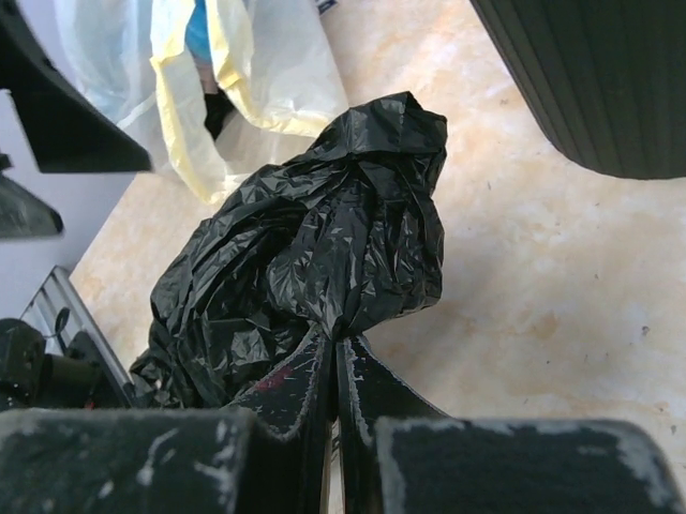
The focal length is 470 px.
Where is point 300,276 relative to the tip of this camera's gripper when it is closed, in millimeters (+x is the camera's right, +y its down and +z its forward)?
(-10, -16, -11)

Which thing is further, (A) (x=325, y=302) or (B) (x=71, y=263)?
(B) (x=71, y=263)

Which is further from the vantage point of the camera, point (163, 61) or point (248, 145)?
point (248, 145)

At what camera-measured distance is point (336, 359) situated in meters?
0.107

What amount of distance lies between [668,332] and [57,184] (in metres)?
0.814

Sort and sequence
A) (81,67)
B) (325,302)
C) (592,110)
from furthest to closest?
(81,67)
(592,110)
(325,302)

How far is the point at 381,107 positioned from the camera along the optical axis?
154 millimetres

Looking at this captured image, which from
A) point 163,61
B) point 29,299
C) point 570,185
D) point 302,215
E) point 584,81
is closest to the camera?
point 302,215

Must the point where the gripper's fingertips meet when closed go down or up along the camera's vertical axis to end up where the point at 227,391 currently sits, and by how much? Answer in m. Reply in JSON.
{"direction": "down", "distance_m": 0.026}

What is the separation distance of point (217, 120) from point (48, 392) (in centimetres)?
39.7

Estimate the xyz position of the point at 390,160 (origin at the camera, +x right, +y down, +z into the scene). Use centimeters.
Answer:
(1.6, -3.1, 15.1)

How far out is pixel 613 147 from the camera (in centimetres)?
28.7

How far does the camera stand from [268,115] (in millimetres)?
454

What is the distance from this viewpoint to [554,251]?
0.325 meters

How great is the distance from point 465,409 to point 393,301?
8.54 inches

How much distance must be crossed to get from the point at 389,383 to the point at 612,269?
10.56 inches

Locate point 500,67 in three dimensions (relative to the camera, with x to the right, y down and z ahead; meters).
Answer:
(0.143, -0.172, 0.419)

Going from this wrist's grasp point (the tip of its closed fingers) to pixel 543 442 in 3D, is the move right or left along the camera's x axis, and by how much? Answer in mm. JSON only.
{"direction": "right", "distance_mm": 16}

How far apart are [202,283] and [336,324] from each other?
0.216ft

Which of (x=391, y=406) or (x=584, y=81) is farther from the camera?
(x=584, y=81)

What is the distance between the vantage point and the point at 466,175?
393 mm

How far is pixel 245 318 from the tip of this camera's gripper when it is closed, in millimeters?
33

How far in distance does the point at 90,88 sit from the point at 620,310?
0.610 meters

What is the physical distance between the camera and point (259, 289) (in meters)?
0.164

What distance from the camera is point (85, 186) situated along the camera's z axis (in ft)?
2.514

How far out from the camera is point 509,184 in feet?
1.200

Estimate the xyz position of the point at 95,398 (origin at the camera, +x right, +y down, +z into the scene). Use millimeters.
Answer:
(-296, 170, 553)
